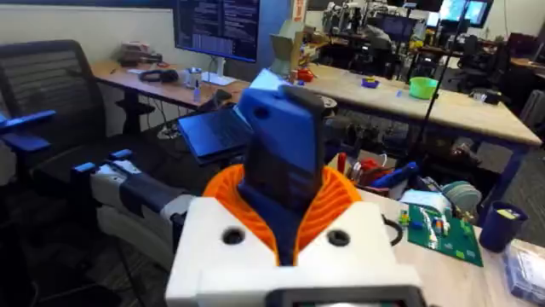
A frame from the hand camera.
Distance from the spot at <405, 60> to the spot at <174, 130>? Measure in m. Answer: 3.77 m
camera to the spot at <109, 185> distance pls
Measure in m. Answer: 0.47 m
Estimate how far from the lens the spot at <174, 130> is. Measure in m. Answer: 3.05 m
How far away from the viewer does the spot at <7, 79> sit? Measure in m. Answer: 1.45 m
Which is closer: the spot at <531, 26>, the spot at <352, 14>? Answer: The spot at <352, 14>
